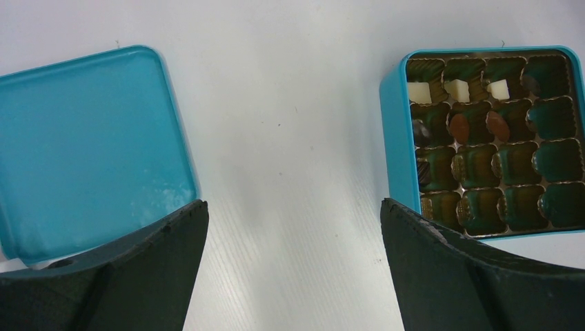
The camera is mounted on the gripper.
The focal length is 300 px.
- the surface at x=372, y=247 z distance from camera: 0.314 m.
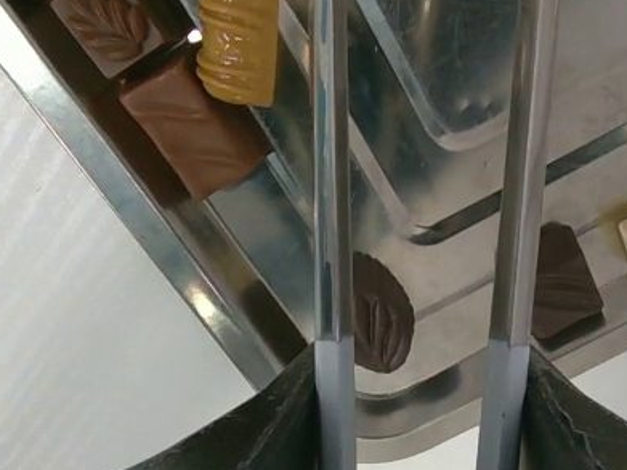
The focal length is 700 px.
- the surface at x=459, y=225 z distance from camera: 0.211 m.
